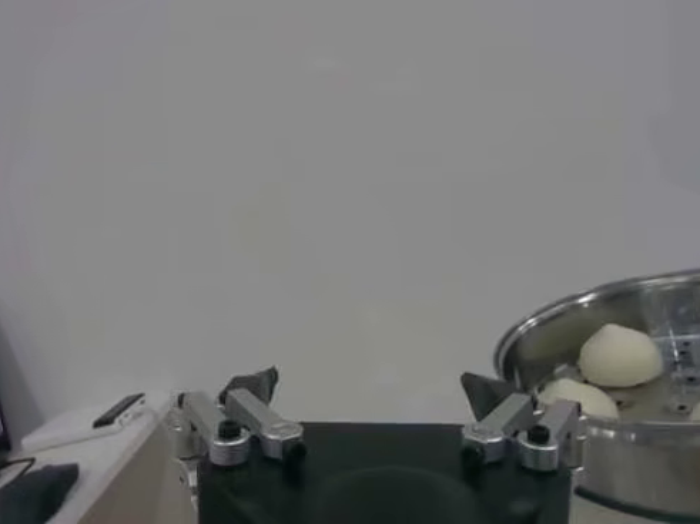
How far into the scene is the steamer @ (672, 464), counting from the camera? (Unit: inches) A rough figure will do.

Around 11 inches.

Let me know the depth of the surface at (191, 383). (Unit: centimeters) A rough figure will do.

74 centimeters or so.

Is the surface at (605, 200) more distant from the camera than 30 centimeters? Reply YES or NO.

YES

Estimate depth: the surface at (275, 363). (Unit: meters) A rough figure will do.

Approximately 0.73 meters.

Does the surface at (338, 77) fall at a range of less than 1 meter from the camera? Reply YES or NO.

YES

